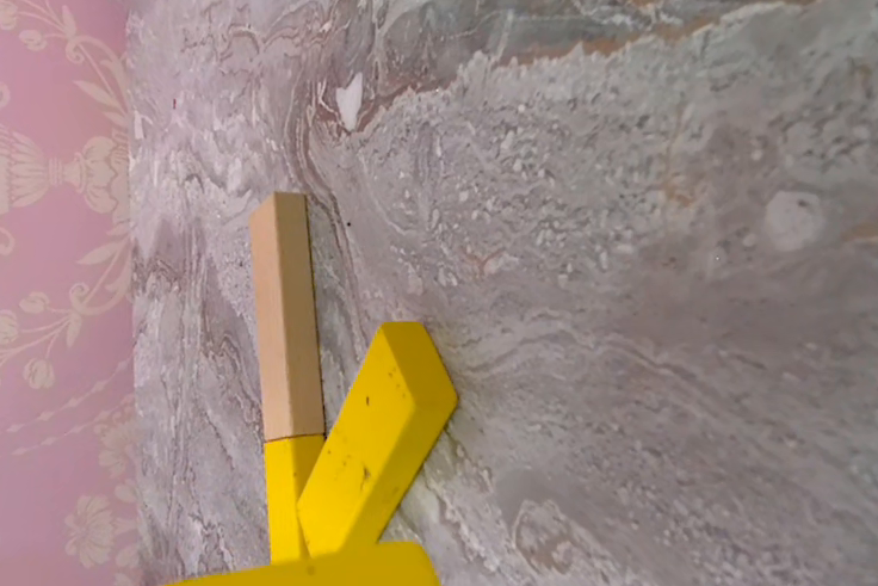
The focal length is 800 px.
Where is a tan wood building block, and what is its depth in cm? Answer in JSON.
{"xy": [278, 221], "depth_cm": 31.8}
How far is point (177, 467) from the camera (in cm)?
49.5
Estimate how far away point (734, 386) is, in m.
0.15
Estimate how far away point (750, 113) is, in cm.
14.6
